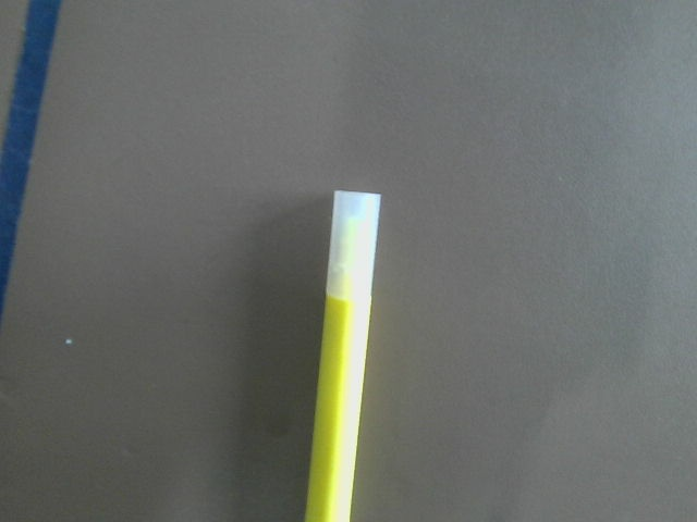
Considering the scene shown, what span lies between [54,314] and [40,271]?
0.016 metres

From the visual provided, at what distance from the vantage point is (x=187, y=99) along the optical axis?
0.168 m

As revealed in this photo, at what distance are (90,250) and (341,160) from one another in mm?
91

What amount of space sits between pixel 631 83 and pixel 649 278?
0.229ft

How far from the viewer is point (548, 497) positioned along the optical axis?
191 mm

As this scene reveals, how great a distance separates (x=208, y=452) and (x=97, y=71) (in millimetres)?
138

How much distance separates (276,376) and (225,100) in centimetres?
9.7

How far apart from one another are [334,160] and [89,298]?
3.84 inches

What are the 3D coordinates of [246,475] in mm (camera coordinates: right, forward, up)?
(-38, 185, -80)

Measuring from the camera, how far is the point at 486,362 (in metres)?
0.183

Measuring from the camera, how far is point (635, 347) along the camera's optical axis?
18.5 centimetres

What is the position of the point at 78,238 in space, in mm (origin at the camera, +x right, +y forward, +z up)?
(-93, 172, 7)

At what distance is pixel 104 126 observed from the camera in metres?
0.168

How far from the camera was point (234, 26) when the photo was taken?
166mm

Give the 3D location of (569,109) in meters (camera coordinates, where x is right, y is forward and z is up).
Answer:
(0.076, 0.174, 0.052)

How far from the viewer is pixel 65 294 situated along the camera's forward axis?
17.4 centimetres

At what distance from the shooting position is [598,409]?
0.616ft

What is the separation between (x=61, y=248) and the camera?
0.172 metres
